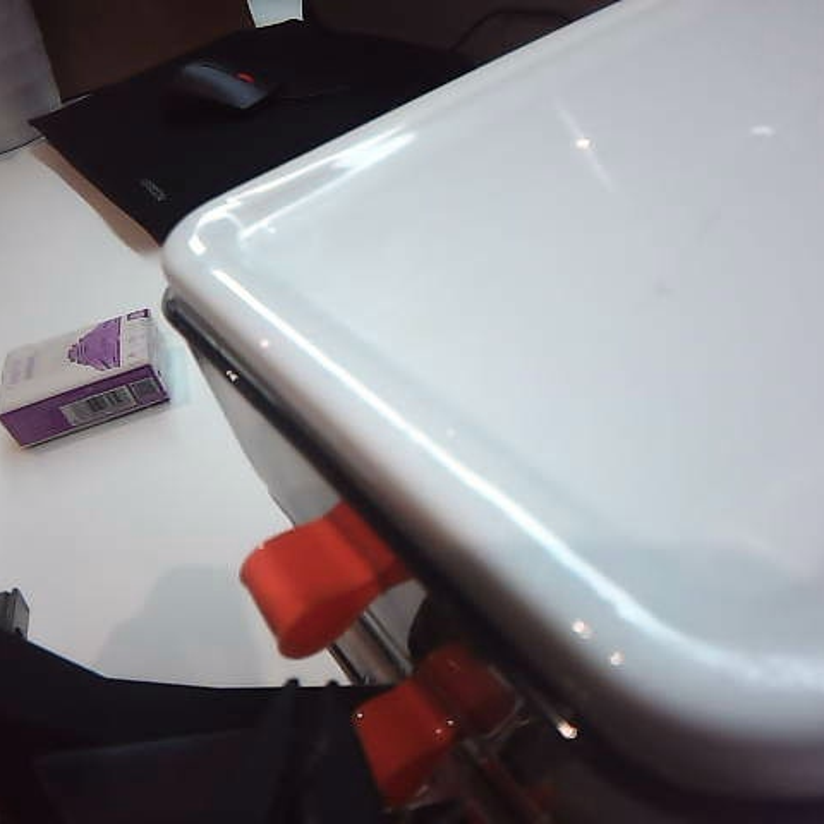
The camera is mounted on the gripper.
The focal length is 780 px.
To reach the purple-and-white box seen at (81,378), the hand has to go left.
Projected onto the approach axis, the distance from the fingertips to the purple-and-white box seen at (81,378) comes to 9.9 in.
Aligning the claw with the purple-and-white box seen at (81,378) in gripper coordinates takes 5.5 in to the left and 3.8 in down.
